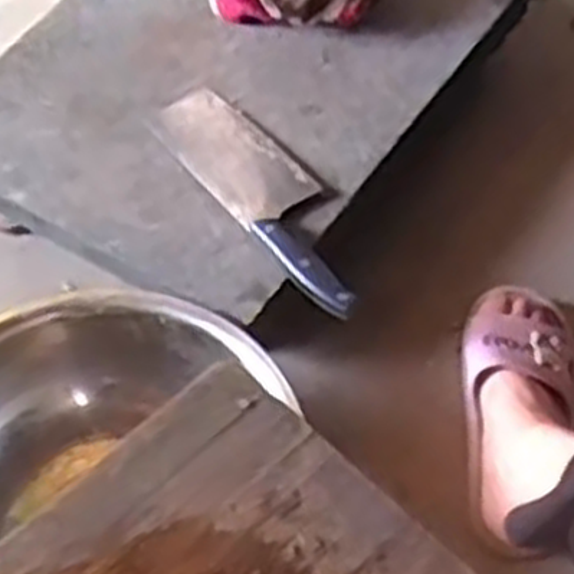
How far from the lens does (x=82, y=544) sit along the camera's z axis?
0.615 meters

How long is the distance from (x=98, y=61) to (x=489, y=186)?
1.393 feet

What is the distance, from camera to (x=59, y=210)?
1074 millimetres

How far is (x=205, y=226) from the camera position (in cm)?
103.9

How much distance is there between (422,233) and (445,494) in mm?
313

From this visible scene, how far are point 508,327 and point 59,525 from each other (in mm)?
498

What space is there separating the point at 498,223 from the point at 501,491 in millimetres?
381

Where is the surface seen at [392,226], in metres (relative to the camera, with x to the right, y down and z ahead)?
(0.112, -0.064, 1.195)

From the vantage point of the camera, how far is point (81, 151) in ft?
3.670

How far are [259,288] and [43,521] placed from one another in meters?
0.399

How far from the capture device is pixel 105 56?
1194mm

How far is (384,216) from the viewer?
3.921ft

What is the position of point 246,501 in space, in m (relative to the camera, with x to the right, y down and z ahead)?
(-0.023, 0.119, 0.618)

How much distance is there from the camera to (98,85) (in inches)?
46.08

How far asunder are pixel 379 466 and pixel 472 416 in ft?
0.356

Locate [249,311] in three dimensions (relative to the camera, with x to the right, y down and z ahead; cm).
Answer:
(-3.2, 2.2, 97.3)

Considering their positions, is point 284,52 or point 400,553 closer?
point 400,553

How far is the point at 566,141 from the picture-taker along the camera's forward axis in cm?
116.4

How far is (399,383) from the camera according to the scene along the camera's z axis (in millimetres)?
1051

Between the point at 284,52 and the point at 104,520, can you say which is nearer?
the point at 104,520
